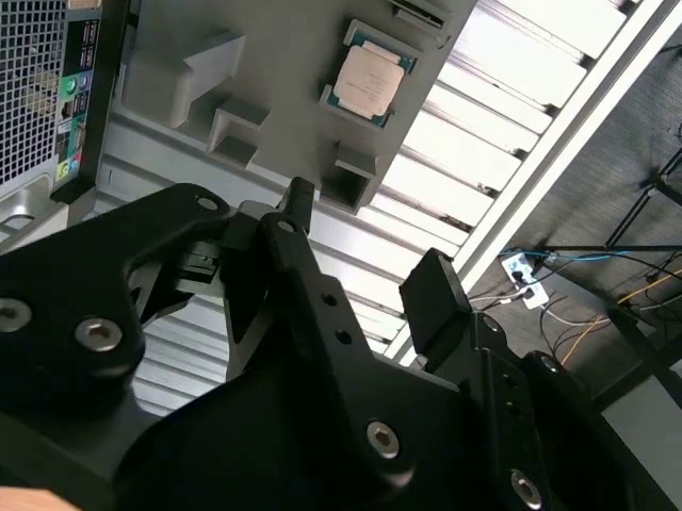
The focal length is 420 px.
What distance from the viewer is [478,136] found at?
1.149 ft

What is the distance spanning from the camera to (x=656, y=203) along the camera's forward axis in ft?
4.105

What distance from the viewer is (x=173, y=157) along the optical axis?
1.211ft

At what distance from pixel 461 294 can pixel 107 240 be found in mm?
100

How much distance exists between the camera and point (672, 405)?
148.0 centimetres

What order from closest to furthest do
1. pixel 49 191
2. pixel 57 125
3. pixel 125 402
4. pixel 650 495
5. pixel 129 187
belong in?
pixel 125 402 < pixel 650 495 < pixel 57 125 < pixel 49 191 < pixel 129 187

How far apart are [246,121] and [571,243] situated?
4.274ft

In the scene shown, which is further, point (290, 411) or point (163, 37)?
point (163, 37)

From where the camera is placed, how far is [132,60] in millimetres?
192

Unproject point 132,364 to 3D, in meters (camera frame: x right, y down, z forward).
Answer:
(-0.030, 0.016, 0.061)

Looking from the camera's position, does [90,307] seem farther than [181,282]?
No

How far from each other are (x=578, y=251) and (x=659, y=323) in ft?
1.777

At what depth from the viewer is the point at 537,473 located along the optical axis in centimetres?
7.0

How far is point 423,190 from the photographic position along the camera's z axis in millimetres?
376

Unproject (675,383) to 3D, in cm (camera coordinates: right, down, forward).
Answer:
(92.2, 35.9, 114.5)

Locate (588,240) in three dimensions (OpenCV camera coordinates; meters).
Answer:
(0.788, -0.041, 1.323)

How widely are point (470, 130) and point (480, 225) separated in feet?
0.296

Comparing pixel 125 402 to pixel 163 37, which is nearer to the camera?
pixel 125 402

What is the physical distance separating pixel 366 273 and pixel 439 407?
1.128 feet

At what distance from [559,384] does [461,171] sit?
28.8 cm

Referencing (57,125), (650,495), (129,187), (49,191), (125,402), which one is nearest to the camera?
(125,402)

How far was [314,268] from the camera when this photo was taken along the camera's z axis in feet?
0.318

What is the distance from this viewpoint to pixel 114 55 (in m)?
0.312
